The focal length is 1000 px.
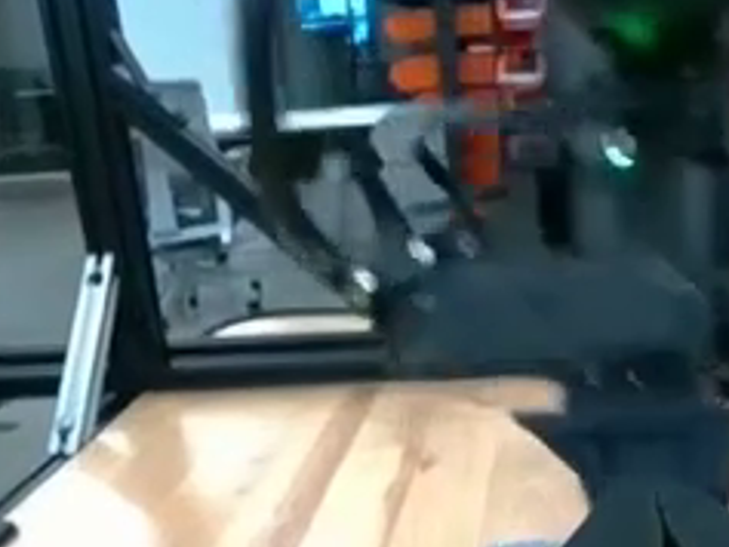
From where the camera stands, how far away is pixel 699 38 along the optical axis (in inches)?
9.22

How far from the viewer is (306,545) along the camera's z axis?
1.668ft

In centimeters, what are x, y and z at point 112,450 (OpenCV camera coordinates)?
(-15.6, 11.4, 66.6)

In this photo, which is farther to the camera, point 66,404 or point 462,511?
point 66,404

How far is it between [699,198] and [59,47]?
22.38 inches

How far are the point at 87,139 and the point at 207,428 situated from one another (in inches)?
8.47

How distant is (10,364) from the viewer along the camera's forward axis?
806 millimetres

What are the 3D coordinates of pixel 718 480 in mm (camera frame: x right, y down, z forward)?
(88, 52, 235)

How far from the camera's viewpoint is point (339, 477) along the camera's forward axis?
0.58 m

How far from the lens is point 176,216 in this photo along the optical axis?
11.803ft

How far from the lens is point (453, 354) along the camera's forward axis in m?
0.20

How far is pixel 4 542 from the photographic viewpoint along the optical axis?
21.85 inches

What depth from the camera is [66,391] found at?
694 millimetres

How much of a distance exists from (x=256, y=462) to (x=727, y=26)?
0.45 m

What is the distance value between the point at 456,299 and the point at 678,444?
76 millimetres

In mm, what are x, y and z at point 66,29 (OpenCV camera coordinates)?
(-191, -160, 720)

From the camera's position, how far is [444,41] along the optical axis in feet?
8.34

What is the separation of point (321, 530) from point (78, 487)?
0.558 ft

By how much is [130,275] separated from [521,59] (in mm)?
1813

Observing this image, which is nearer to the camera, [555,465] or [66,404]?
[555,465]
